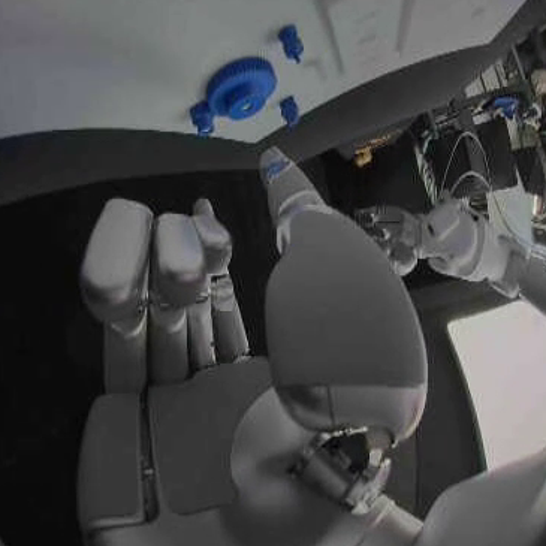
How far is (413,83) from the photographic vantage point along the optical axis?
22.9cm

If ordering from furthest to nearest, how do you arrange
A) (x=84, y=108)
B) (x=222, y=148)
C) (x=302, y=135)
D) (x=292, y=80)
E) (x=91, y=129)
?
(x=302, y=135) > (x=222, y=148) > (x=292, y=80) > (x=91, y=129) > (x=84, y=108)

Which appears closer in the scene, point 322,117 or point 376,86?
point 376,86

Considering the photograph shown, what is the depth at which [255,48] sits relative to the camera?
103 mm

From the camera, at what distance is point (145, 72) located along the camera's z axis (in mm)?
81

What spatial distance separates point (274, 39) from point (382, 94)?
26.9 cm

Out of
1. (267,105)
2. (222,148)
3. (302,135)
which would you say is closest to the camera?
(267,105)

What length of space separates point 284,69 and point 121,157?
18.7 centimetres

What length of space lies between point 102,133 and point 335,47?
0.679 feet

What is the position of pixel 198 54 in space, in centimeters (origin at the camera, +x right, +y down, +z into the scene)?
(-4.5, -10.9, 8.9)

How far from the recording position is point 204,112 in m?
0.140

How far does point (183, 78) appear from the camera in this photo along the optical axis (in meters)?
0.104

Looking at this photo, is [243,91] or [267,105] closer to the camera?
[243,91]

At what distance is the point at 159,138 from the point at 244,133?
4.96 inches

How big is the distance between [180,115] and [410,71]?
1.004 feet

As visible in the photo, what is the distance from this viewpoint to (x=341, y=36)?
104 mm

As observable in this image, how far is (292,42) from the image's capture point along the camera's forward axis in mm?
95

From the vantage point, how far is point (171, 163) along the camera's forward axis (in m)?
0.255

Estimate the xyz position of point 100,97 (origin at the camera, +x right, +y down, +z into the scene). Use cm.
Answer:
(-10.8, -8.7, 7.6)

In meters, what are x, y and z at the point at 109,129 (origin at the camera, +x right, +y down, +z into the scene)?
(-0.135, -0.093, 0.113)

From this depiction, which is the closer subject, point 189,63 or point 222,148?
point 189,63

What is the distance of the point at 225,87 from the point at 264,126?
0.485ft

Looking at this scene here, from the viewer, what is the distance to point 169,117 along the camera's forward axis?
140mm
